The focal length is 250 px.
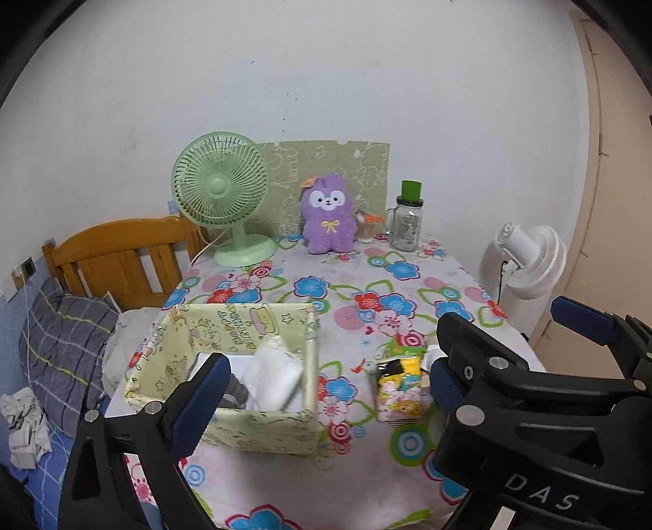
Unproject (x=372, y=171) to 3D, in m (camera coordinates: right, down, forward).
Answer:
(0.128, -0.331, 0.669)

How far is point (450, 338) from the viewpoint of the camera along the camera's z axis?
9.8 centimetres

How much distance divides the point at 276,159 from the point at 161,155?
365mm

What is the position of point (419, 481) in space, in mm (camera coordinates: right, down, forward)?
(98, 209, 193)

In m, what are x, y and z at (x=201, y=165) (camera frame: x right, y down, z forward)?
(-0.253, -0.239, 0.413)

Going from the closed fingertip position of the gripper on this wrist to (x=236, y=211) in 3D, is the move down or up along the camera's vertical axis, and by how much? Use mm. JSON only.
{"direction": "up", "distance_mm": 191}

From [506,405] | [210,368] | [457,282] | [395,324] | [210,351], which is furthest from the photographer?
[457,282]

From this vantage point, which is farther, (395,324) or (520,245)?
(520,245)

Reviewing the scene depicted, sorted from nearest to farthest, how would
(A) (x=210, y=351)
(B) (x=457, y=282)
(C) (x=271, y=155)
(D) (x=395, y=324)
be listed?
(A) (x=210, y=351) → (D) (x=395, y=324) → (B) (x=457, y=282) → (C) (x=271, y=155)

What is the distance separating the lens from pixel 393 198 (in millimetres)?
718

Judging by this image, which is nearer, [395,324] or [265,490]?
[265,490]

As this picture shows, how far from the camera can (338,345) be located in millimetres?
375

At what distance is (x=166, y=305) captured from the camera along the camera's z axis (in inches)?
17.91

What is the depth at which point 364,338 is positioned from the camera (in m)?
0.386

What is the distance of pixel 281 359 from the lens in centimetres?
26.0

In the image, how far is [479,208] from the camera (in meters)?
0.749

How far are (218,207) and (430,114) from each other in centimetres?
64.6

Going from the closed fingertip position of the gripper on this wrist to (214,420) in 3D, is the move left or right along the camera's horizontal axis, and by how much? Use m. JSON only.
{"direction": "left", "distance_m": 0.098}

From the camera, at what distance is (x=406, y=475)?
20.1cm

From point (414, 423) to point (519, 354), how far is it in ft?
0.798

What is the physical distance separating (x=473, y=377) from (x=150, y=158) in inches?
34.51

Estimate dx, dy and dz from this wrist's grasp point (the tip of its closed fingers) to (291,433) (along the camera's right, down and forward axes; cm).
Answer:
(-3.3, 9.7, 6.2)

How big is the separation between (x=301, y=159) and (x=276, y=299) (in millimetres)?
409

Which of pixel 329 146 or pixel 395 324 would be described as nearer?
pixel 395 324

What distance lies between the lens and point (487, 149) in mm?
630

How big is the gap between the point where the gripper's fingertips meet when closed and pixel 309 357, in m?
0.111

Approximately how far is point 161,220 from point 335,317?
631 millimetres
